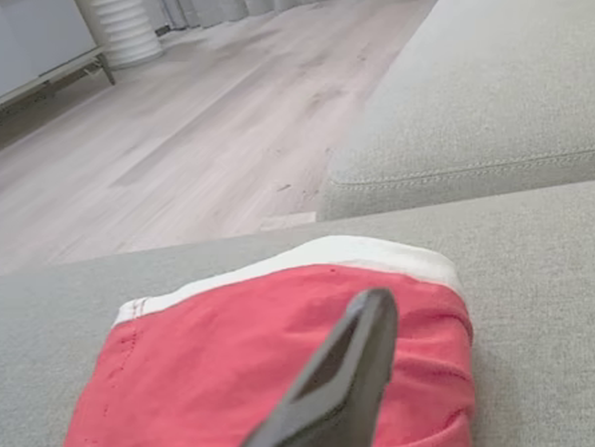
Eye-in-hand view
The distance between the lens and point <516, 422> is 25.1 centimetres.
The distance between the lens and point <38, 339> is 47.4 centimetres.
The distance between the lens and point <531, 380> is 26.6 centimetres.
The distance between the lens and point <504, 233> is 39.1 centimetres.
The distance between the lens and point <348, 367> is 9.2 centimetres.
